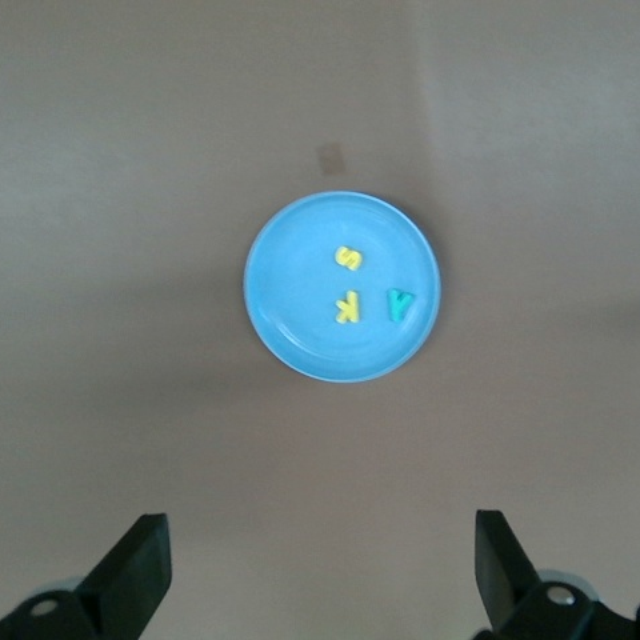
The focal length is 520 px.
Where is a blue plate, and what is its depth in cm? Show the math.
Position in the image: (343, 274)
Opposite edges: (244, 287), (439, 287)
Apparent size = 439 - 244 = 195 px
Real size ~ 19.9 cm
Distance = focal length * real size / apparent size = 520 * 19.9 / 195 = 53.1 cm
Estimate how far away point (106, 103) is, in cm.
50.9
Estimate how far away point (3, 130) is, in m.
0.518
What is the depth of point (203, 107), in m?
0.508
